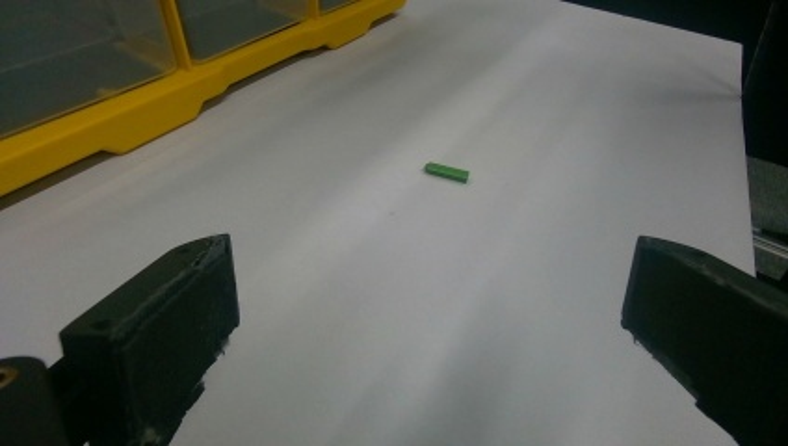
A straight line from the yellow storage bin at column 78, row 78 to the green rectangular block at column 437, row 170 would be 0.19 m long.
